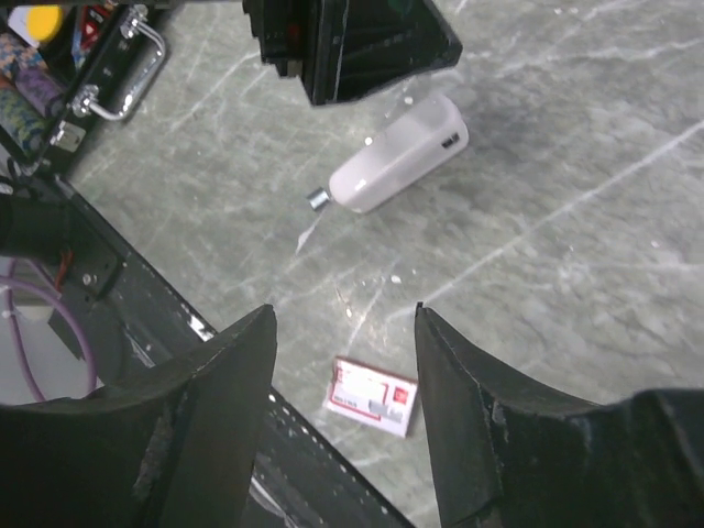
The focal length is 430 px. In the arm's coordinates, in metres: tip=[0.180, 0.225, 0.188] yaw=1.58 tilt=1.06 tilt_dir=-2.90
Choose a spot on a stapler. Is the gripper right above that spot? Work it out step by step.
Stapler: pixel (396, 165)
Going straight down, the gripper lands at: (450, 318)
Gap right in the image ≈ -0.025 m
Gap up in the image ≈ 0.103 m
Image right, in the arm's axes = (cos(yaw), sin(yaw)) = (cos(1.58), sin(1.58)) = (-0.009, 1.000)
Image up, in the arm's axes = (-sin(yaw), cos(yaw)) = (-1.000, -0.009)
Move = gap right × image right + gap up × image up = -0.025 × (-0.009, 1.000) + 0.103 × (-1.000, -0.009) = (-0.103, -0.026) m
Goal = tip + move = (0.180, 0.225) + (-0.103, -0.026) = (0.077, 0.199) m
Distance to move = √((-0.103)² + (-0.026)²) = 0.106 m
Lined up (within 0.02 m)? 0.106 ≥ 0.02, so no
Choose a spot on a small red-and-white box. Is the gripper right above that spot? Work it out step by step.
Small red-and-white box: pixel (374, 397)
Going straight down, the gripper lands at: (450, 318)
Gap right in the image ≈ -0.055 m
Gap up in the image ≈ -0.057 m
Image right, in the arm's axes = (cos(yaw), sin(yaw)) = (cos(1.58), sin(1.58)) = (-0.009, 1.000)
Image up, in the arm's axes = (-sin(yaw), cos(yaw)) = (-1.000, -0.009)
Move = gap right × image right + gap up × image up = -0.055 × (-0.009, 1.000) + (-0.057) × (-1.000, -0.009) = (0.057, -0.054) m
Goal = tip + move = (0.180, 0.225) + (0.057, -0.054) = (0.237, 0.171) m
Distance to move = √(0.057² + (-0.054)²) = 0.079 m
Lined up (within 0.02 m)? 0.079 ≥ 0.02, so no
